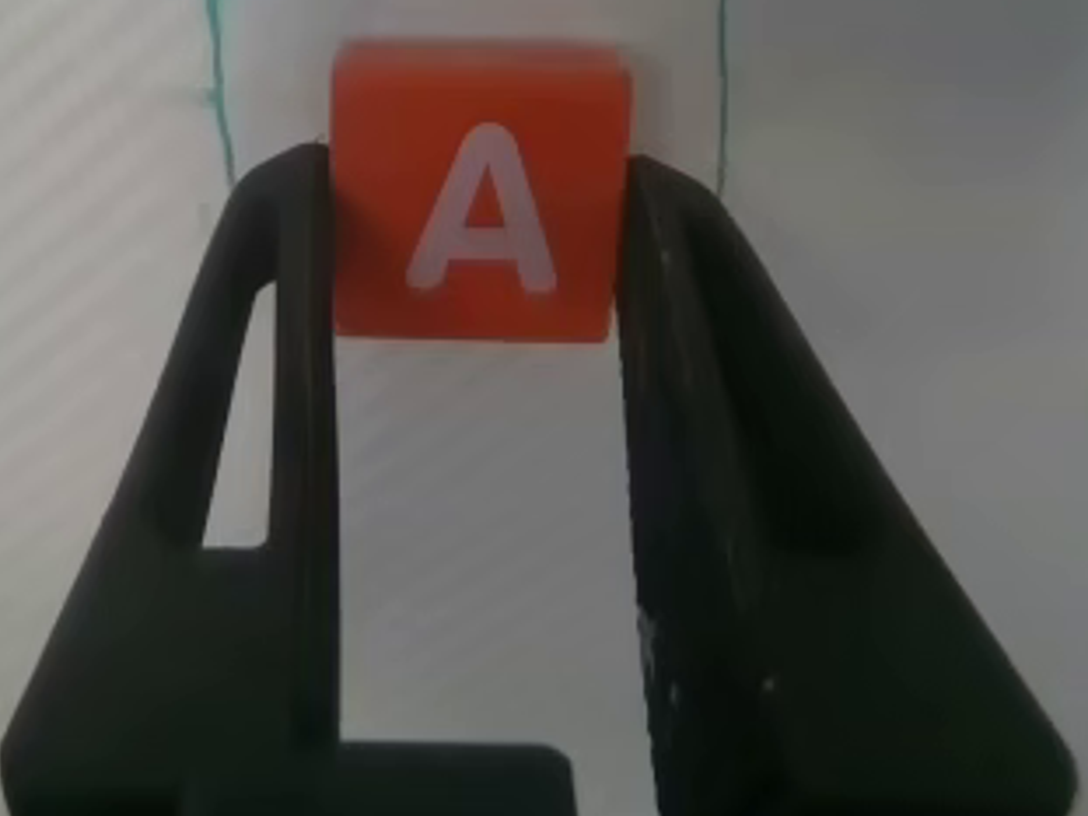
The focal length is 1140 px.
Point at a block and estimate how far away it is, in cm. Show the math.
Position in the image: (481, 127)
Edge pixels: (337, 192), (620, 192)
Span in the image = 620 - 337 = 283 px
Physical span: about 2.9 cm
Distance from the camera = focal length * physical span / span in the image = 1140 * 2.9 / 283 = 11.7 cm
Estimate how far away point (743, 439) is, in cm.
9.1
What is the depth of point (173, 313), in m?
0.140
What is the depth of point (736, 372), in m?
0.095
